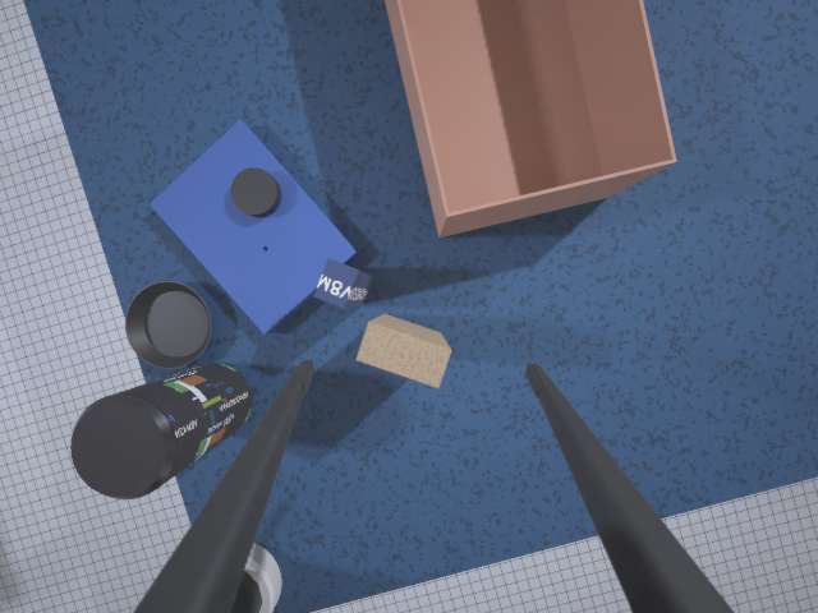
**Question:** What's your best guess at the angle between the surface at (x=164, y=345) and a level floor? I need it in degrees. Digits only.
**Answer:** 1

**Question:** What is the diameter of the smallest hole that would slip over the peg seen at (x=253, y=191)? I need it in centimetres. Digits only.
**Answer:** 4

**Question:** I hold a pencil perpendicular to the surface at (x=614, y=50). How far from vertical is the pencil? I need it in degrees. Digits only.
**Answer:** 90

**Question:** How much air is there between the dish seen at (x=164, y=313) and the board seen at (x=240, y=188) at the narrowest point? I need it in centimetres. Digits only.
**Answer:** 2

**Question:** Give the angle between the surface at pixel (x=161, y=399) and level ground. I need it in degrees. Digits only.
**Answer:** 90

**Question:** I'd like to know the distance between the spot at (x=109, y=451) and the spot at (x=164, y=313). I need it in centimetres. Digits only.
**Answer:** 15

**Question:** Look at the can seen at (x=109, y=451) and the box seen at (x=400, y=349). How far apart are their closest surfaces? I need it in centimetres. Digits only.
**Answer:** 14

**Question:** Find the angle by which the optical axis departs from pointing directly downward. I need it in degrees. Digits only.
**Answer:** 2

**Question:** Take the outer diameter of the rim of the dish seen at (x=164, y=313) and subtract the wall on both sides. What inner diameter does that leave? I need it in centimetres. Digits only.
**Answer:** 8

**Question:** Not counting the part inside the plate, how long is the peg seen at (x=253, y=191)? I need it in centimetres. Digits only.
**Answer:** 1

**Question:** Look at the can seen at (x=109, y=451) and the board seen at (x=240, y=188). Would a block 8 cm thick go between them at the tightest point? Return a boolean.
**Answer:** false

